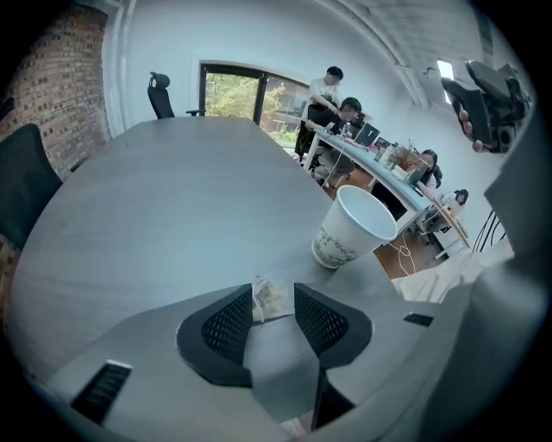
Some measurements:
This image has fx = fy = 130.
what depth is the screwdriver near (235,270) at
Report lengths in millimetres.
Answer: I can't spot any screwdriver.
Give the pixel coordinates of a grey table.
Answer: (172,199)
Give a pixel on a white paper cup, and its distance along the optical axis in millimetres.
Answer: (354,227), 98 mm
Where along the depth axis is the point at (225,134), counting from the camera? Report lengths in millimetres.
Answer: 441 mm.
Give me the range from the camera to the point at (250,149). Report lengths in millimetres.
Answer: Maybe 365 mm.
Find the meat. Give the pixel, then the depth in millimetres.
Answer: No meat in view, so I can't say.
